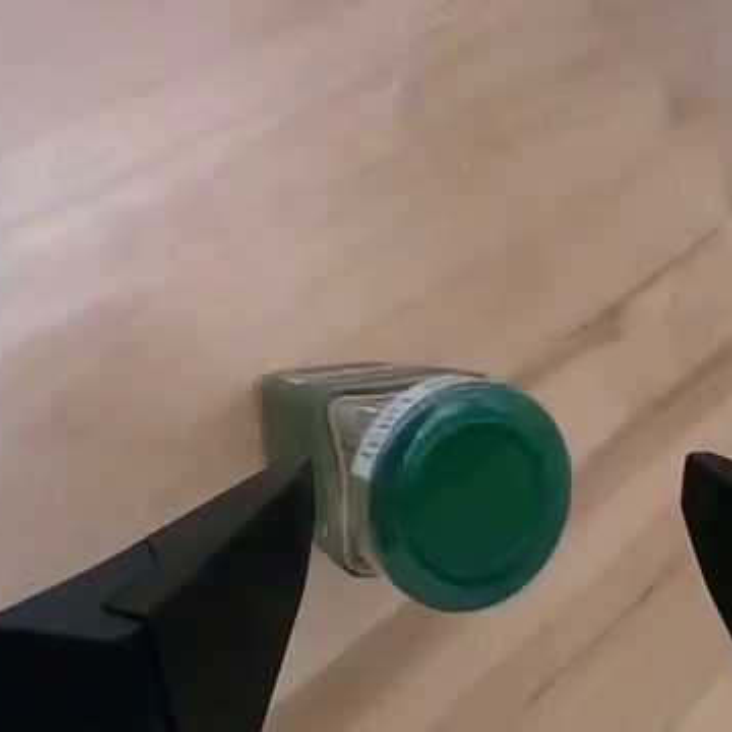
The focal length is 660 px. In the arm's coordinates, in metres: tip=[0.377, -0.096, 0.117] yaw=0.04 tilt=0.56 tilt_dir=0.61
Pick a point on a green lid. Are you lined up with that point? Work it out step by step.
Green lid: pixel (466, 489)
Spot straight below the gripper: (455, 473)
Offset right in the image ≈ 0.002 m
Offset up in the image ≈ -0.003 m
Image right, in the arm's axes = (cos(yaw), sin(yaw)) = (cos(0.04), sin(0.04)) = (0.999, 0.040)
Image up, in the arm's axes = (-sin(yaw), cos(yaw)) = (-0.040, 0.999)
Move = offset right × image right + offset up × image up = 0.002 × (0.999, 0.040) + (-0.003) × (-0.040, 0.999) = (0.002, -0.003) m
Goal = tip + move = (0.377, -0.096) + (0.002, -0.003) = (0.379, -0.099) m
Distance to move = √(0.002² + (-0.003)²) = 0.004 m
Lined up (within 0.02 m)? 0.004 < 0.02, so yes
